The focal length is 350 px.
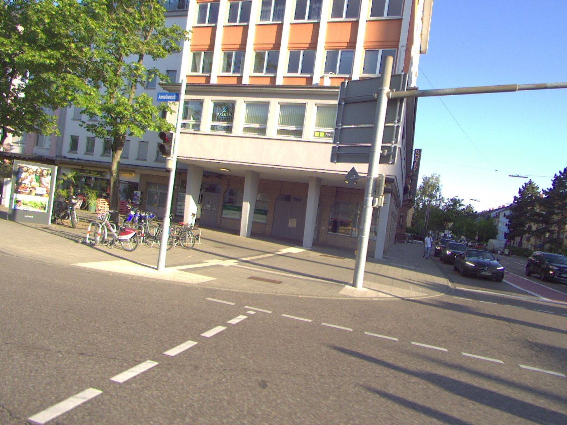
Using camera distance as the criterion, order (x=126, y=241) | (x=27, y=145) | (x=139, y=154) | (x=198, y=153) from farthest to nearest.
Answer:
(x=27, y=145), (x=139, y=154), (x=198, y=153), (x=126, y=241)

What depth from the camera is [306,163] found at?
18.1m

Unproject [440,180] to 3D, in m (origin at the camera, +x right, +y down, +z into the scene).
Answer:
(32.34, -6.28, 71.17)

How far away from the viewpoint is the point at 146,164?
98.5ft

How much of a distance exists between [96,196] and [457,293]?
2563cm

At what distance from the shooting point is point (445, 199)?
2792 inches

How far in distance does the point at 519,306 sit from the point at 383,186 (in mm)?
5637

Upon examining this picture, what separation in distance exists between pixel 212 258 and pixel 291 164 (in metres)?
7.93

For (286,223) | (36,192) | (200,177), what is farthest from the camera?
(286,223)

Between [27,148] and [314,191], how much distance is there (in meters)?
30.6

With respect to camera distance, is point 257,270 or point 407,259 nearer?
point 257,270

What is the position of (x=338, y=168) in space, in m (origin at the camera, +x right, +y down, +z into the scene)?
(2.75, -2.10, 17.53)

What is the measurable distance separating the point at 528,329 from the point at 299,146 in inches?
522

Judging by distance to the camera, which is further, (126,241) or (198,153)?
(198,153)

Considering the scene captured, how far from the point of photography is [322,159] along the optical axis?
1783 centimetres

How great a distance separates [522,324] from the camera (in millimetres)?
7495

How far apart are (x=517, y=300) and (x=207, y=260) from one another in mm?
10296

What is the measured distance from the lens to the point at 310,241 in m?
20.4

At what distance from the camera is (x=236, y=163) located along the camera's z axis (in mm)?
19465

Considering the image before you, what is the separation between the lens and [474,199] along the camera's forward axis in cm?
5909

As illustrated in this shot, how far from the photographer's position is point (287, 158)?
1846 centimetres

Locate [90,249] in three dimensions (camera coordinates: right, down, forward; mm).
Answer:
(-5505, 1027, 10109)
